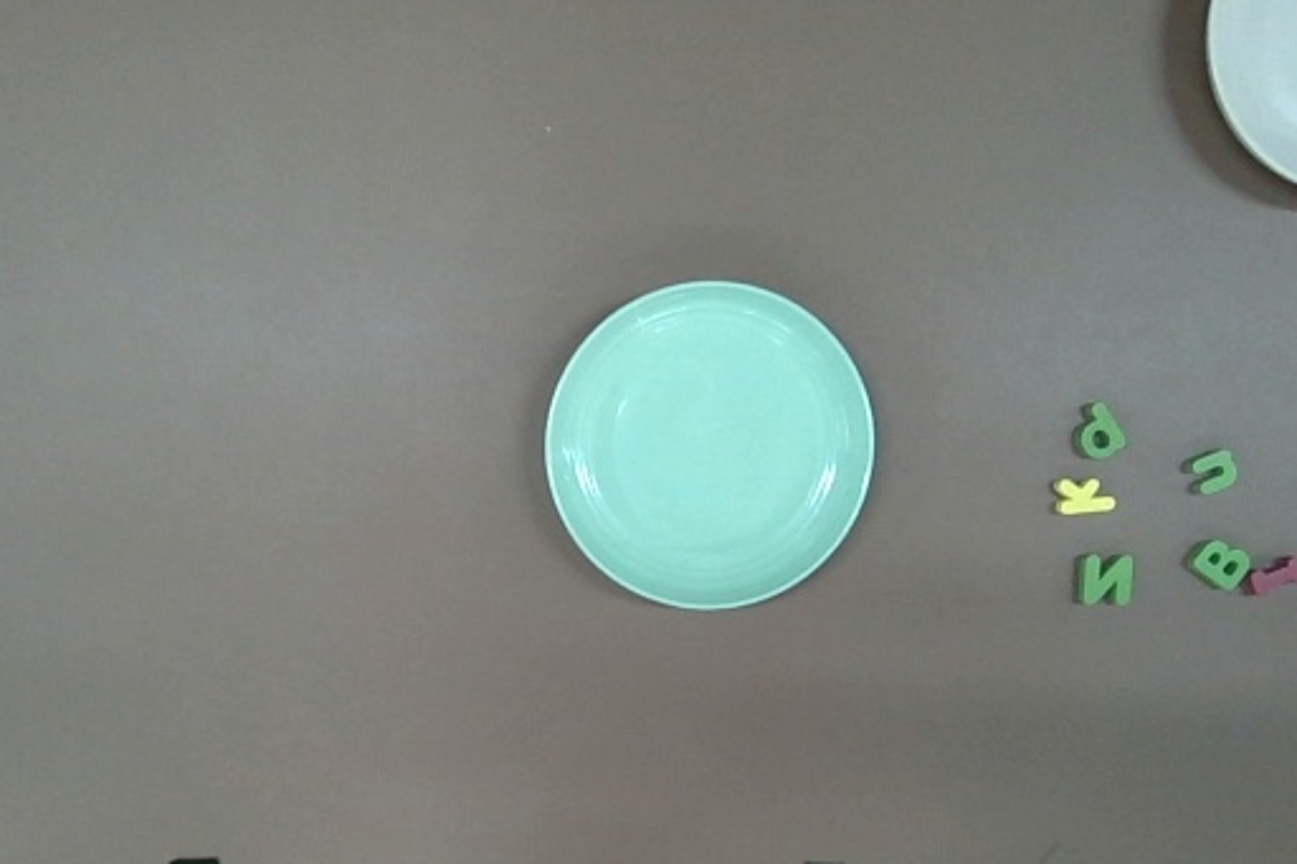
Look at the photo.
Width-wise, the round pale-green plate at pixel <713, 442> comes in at 7.9 inches.
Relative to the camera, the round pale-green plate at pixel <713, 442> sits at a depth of 24.4 inches.
